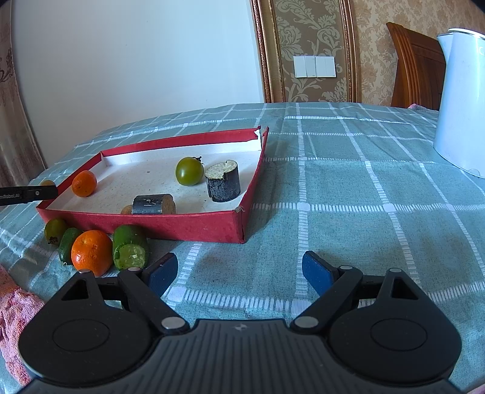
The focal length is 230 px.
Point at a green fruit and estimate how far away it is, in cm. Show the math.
Position in the image: (189, 171)
Edge pixels: (189, 157), (189, 185)
Size in pixels = 185 − 157 = 28 px
Physical size ≈ 3.4 cm
Distance = focal length × physical size ÷ size in pixels = 230 × 3.4 ÷ 28 = 27.9 cm
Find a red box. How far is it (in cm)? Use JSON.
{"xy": [118, 168], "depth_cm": 36.1}
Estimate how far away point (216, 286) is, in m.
0.155
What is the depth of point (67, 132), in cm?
86.8
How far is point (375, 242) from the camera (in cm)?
16.3
